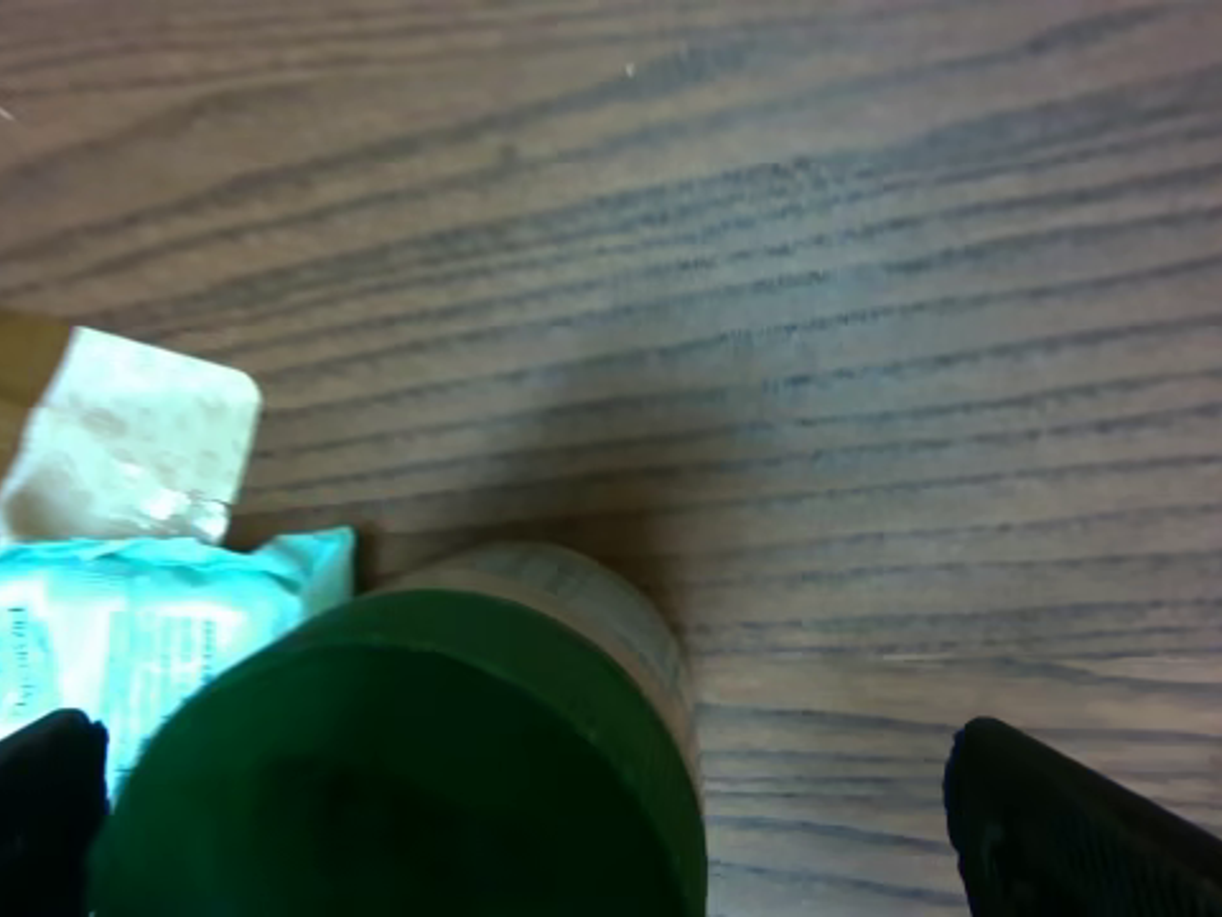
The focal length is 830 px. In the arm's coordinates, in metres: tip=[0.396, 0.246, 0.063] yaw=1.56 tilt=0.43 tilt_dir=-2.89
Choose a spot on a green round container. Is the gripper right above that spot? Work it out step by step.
Green round container: pixel (288, 801)
Spot straight below the gripper: (548, 758)
Error right in the image ≈ -0.018 m
Error up in the image ≈ 0.006 m, ignoring height (the point only appears below the landing spot because of the viewpoint)
Image right, in the arm's axes = (cos(yaw), sin(yaw)) = (cos(1.56), sin(1.56)) = (0.011, 1.000)
Image up, in the arm's axes = (-sin(yaw), cos(yaw)) = (-1.000, 0.011)
Move = error right × image right + error up × image up = -0.018 × (0.011, 1.000) + 0.006 × (-1.000, 0.011) = (-0.006, -0.018) m
Target = tip + move = (0.396, 0.246) + (-0.006, -0.018) = (0.390, 0.228) m
Distance to move = √((-0.006)² + (-0.018)²) = 0.019 m
Lined up (within 0.02 m)? 0.019 < 0.02, so yes
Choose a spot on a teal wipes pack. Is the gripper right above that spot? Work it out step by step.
Teal wipes pack: pixel (90, 625)
Spot straight below the gripper: (548, 758)
Error right in the image ≈ -0.083 m
Error up in the image ≈ 0.004 m
Image right, in the arm's axes = (cos(yaw), sin(yaw)) = (cos(1.56), sin(1.56)) = (0.011, 1.000)
Image up, in the arm's axes = (-sin(yaw), cos(yaw)) = (-1.000, 0.011)
Move = error right × image right + error up × image up = -0.083 × (0.011, 1.000) + 0.004 × (-1.000, 0.011) = (-0.005, -0.083) m
Target = tip + move = (0.396, 0.246) + (-0.005, -0.083) = (0.391, 0.163) m
Distance to move = √((-0.005)² + (-0.083)²) = 0.083 m
Lined up (within 0.02 m)? 0.083 ≥ 0.02, so no
